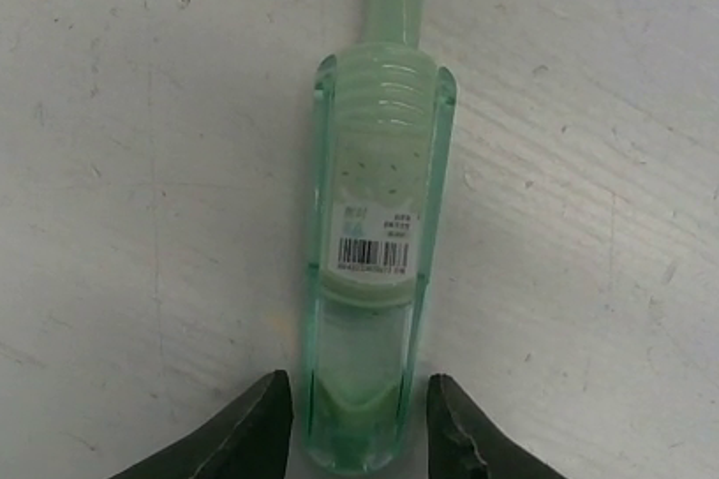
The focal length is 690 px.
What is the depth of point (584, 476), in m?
0.155
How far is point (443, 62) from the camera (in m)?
0.137
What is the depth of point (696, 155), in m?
0.142
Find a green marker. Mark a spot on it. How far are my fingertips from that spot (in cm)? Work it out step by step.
Where the fingertips would meet: at (357, 391), depth ≈ 14.9 cm
Green marker: at (383, 94), depth ≈ 12.7 cm
Forward = object depth - fingertip depth = 12.7 - 14.9 = -2.2 cm
Right of the fingertips ≈ 0.6 cm
Down from the fingertips ≈ -5.7 cm
Distance = sqrt(forward^2 + right^2 + down^2) = sqrt((-2.2)^2 + 0.6^2 + (-5.7)^2) = 6.1 cm
